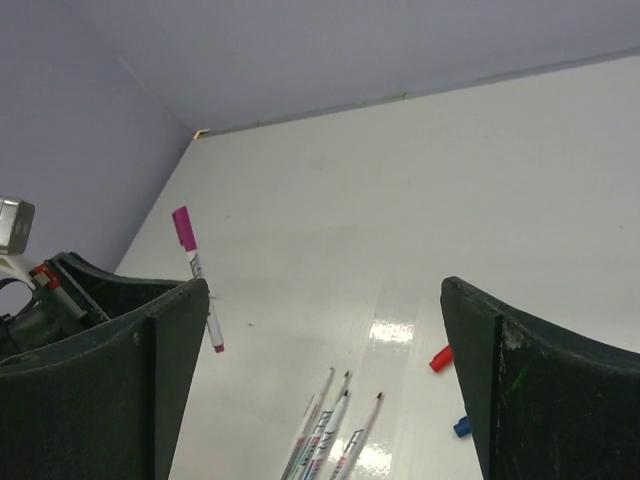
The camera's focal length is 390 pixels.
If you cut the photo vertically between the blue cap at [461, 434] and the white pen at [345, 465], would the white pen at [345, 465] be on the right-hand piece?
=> No.
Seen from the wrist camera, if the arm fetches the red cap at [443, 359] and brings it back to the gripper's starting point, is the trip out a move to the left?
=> No.
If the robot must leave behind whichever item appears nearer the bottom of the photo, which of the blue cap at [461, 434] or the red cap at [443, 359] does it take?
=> The red cap.
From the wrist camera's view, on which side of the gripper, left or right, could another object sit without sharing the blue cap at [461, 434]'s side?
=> Left.
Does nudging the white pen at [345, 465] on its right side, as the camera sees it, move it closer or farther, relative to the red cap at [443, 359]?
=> Farther.
